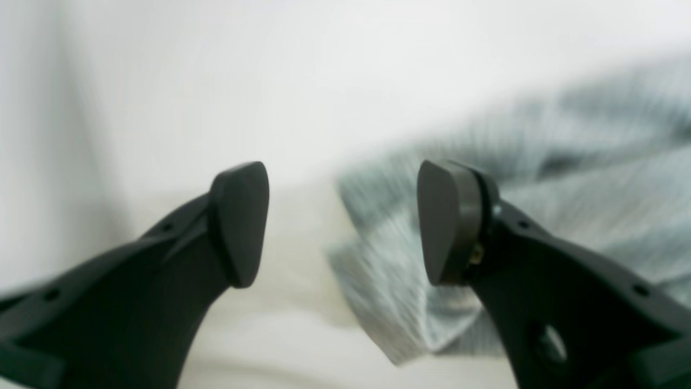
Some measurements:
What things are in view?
Grey fabric, a pale surface, two black gripper fingers
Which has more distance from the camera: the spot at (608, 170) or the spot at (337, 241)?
The farther one is the spot at (337, 241).
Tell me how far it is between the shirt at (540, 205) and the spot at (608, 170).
About 1.3 inches, straight-line.
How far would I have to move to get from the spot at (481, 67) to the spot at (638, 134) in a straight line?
Looks like 3.2 inches.
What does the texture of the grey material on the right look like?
It looks soft and mottled, with folds and wrinkles.
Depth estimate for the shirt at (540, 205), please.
Roughly 6.1 inches.
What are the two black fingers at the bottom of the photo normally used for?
They are used to grip and pick up objects.
